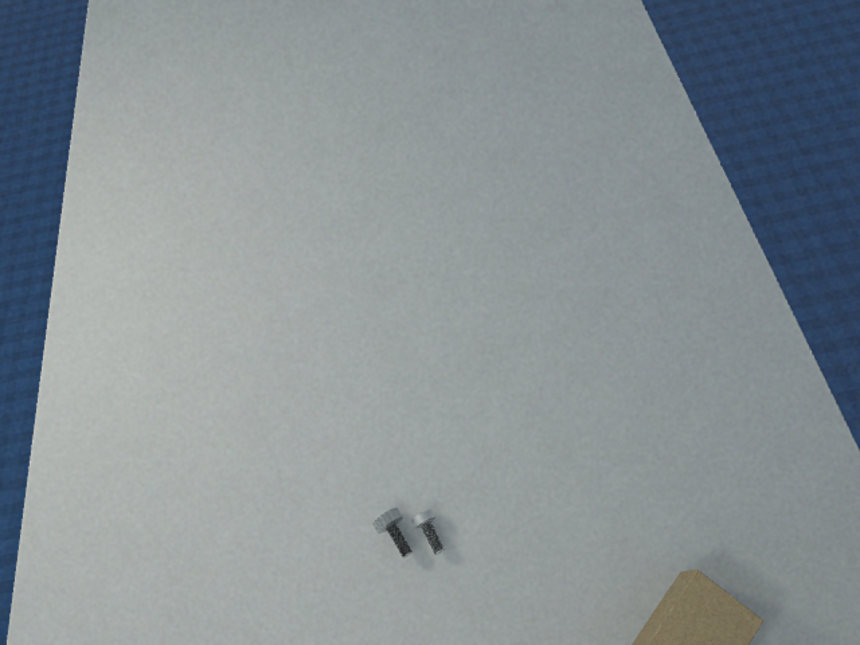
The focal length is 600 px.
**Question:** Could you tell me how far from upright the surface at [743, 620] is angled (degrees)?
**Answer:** 90 degrees.

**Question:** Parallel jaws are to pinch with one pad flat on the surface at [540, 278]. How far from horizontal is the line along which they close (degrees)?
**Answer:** 90 degrees.

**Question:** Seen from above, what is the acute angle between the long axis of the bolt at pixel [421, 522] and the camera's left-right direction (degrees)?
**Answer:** 62 degrees.

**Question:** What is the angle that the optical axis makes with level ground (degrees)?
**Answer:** 64 degrees.

